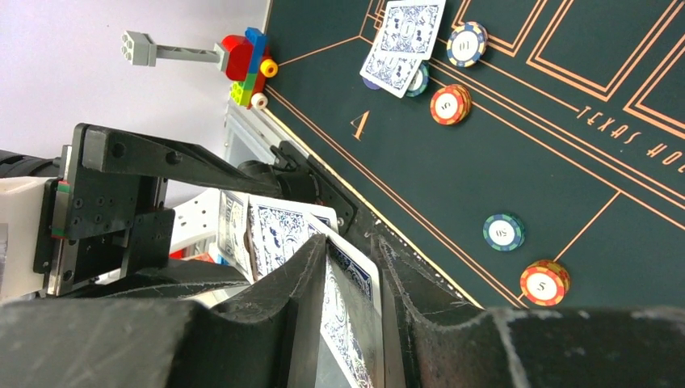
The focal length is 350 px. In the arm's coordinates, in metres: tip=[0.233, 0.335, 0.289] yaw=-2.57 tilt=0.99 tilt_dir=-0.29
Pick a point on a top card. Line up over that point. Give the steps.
Top card: at (407, 35)
Going straight down, the gripper lands at: (344, 260)
Error right in the image ≈ -0.146 m (measured parallel to the ground, though from here the point appears right of the landing spot)
Error up in the image ≈ 0.180 m
Image right, in the arm's axes = (cos(yaw), sin(yaw)) = (cos(-2.57), sin(-2.57)) = (-0.841, -0.541)
Image up, in the arm's axes = (-sin(yaw), cos(yaw)) = (0.541, -0.841)
Move = error right × image right + error up × image up = -0.146 × (-0.841, -0.541) + 0.180 × (0.541, -0.841) = (0.220, -0.072) m
Target = tip + move = (0.233, 0.335) + (0.220, -0.072) = (0.453, 0.263) m
Distance to move = √(0.220² + (-0.072)²) = 0.231 m
Lined up already (within 0.02 m)? 0.231 ≥ 0.02, so no
